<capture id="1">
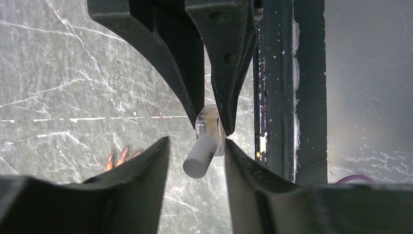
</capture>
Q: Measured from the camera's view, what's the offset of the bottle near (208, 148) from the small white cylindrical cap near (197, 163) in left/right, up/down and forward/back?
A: Right: 0.3 in, up: 0.3 in and forward: 0.5 in
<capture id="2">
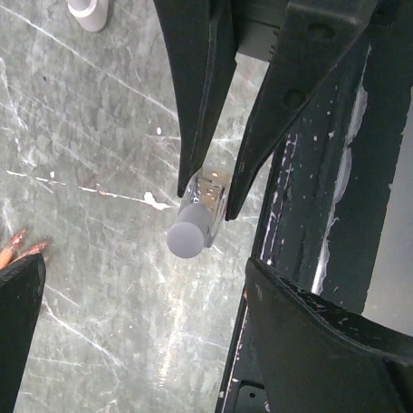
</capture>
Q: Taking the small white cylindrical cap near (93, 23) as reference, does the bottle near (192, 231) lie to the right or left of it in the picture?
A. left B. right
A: B
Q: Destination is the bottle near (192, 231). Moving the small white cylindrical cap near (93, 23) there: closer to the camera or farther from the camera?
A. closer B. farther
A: A
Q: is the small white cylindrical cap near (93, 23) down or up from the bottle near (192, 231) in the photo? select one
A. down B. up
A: B
